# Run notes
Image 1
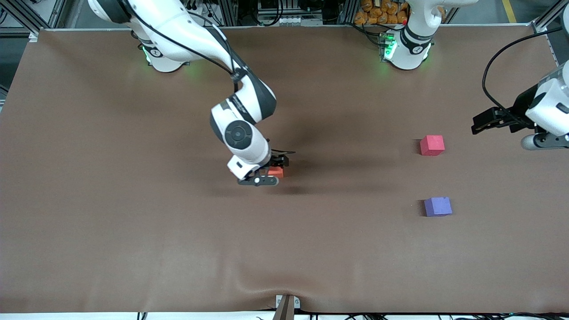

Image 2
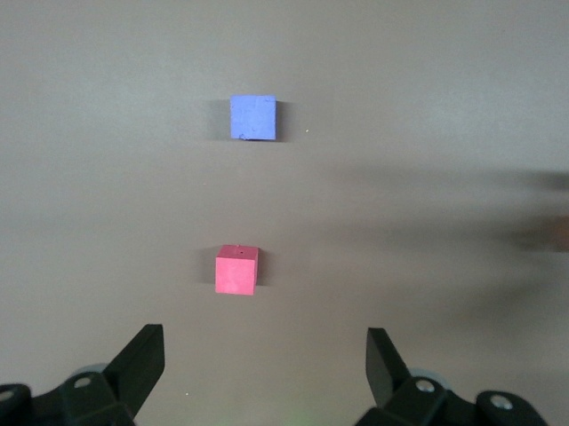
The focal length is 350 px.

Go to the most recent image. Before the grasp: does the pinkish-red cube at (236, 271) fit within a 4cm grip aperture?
no
